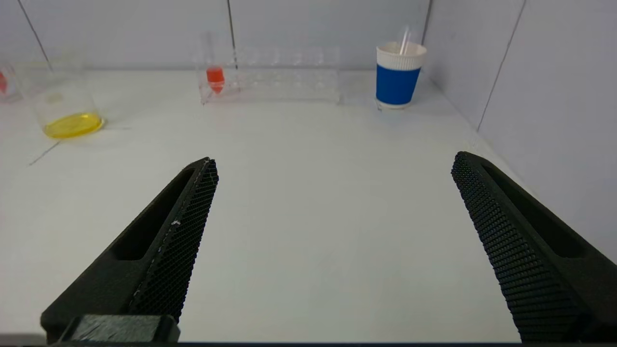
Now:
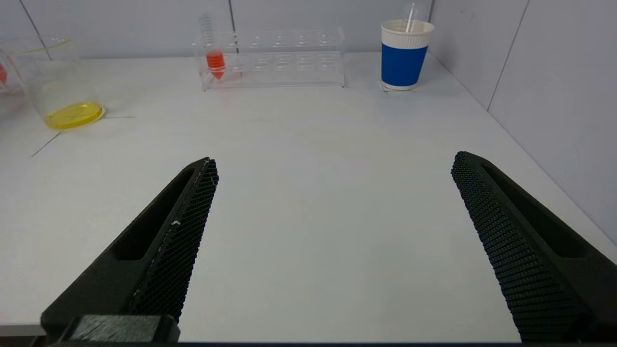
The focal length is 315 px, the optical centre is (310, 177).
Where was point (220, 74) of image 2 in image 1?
[219, 89]
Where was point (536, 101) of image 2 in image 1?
[523, 122]
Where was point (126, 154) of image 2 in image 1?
[124, 165]
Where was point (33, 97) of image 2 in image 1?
[34, 106]
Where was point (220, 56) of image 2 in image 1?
[219, 72]
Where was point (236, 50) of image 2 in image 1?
[235, 66]
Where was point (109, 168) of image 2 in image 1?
[106, 178]
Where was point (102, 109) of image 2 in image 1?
[102, 120]
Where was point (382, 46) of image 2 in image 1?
[377, 67]
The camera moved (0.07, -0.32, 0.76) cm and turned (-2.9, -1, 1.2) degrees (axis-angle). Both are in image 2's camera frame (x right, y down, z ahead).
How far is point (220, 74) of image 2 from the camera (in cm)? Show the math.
Same point in image 1: (219, 89)
Lens distortion: small
Corrected for the turn = (219, 89) rotated by (2.9, 1, -1.2) degrees = (222, 74)
Shift in x = 222 - 220 = 2 px, too small to triangulate
Depth by eye ≈ 51.9 cm
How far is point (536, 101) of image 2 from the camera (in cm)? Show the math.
Same point in image 1: (523, 122)
Lens distortion: small
Corrected for the turn = (523, 122) rotated by (2.9, 1, -1.2) degrees = (532, 100)
Shift in x = 532 - 536 = -4 px, too small to triangulate
Depth by eye ≈ 34.9 cm
